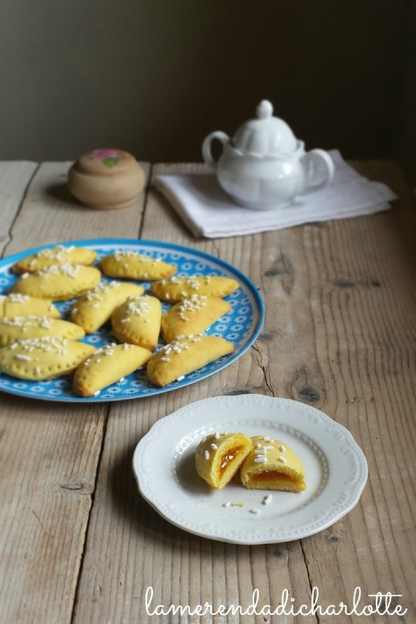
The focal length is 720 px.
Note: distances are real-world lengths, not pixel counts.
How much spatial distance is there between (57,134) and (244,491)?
6.03ft

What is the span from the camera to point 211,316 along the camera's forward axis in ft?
3.50

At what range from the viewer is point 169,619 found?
64 centimetres

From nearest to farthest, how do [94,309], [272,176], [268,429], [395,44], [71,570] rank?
[71,570], [268,429], [94,309], [272,176], [395,44]

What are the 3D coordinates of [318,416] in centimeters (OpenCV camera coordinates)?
(13, 12, 85)

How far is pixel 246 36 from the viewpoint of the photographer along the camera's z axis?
2.15m

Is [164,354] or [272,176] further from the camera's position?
[272,176]

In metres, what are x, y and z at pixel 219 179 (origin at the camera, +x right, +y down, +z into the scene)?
(0.02, -0.27, 1.46)

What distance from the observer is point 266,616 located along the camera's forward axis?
641mm

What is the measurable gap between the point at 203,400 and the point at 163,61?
161 cm

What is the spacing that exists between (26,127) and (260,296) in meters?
1.50

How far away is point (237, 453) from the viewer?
0.78 m

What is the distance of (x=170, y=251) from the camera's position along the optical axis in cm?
129

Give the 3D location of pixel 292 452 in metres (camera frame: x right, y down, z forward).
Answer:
(0.09, 0.15, 0.78)

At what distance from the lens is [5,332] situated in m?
1.01

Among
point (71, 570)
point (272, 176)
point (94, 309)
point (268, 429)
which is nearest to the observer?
point (71, 570)

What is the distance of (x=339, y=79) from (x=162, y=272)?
1289mm

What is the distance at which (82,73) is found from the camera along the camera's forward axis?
2.24 meters

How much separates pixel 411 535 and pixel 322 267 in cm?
63

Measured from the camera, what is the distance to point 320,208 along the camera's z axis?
1.45m

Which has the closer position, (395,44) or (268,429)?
(268,429)

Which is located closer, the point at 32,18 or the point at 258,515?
the point at 258,515

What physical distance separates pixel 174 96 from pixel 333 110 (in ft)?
1.65
